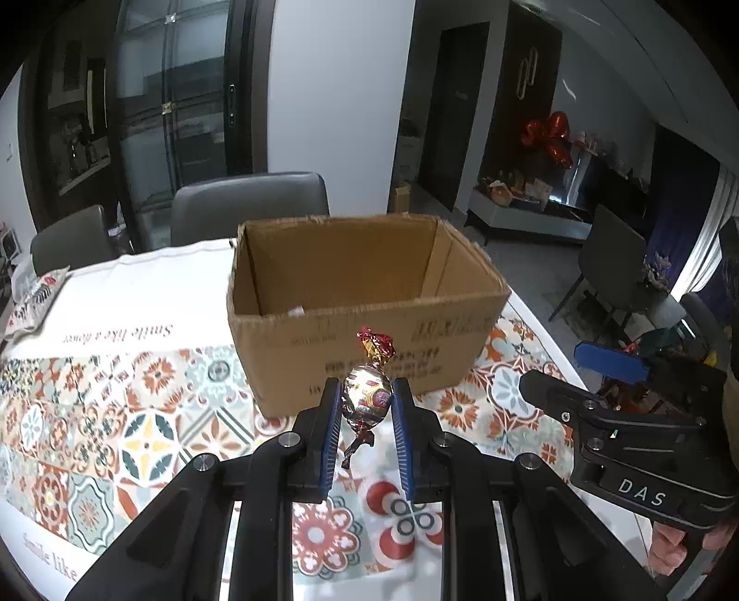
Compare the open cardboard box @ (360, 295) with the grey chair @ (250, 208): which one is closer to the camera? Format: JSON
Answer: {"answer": "open cardboard box"}
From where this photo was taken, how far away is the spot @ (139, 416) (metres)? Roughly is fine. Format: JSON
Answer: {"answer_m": 0.24}
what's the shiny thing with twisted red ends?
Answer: a wrapped candy
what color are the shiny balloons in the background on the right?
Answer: the balloons are red.
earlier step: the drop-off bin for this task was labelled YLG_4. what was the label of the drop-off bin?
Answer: the drop-off bin was labelled YLG_4.
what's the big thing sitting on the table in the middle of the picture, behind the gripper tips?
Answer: an open cardboard box
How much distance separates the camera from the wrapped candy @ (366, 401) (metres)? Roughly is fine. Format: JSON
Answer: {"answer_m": 0.11}
